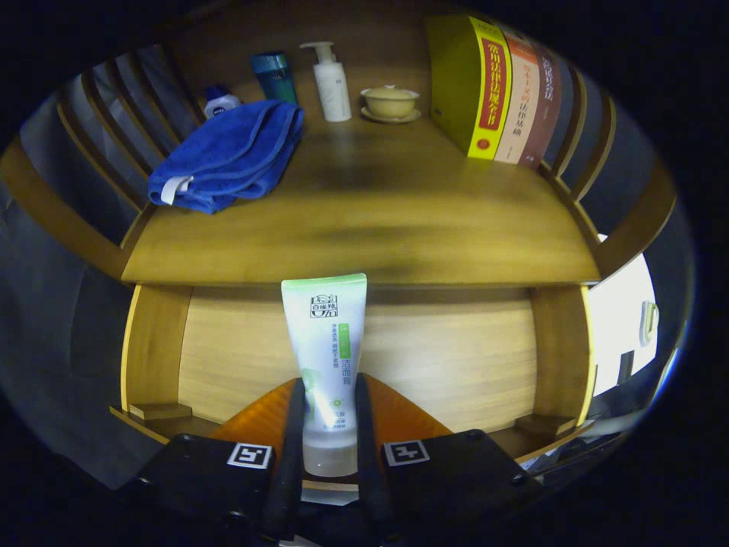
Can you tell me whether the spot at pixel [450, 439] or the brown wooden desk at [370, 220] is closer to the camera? The spot at pixel [450, 439] is closest.
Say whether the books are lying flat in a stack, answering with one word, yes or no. no
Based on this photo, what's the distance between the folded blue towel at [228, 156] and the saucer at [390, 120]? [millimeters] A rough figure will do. Just about 238 mm.
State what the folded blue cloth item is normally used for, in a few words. drying or wiping things
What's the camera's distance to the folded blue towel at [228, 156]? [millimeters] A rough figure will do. Roughly 194 mm from the viewpoint.
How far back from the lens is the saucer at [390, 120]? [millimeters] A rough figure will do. It's about 299 mm away.
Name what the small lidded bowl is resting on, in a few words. a small saucer
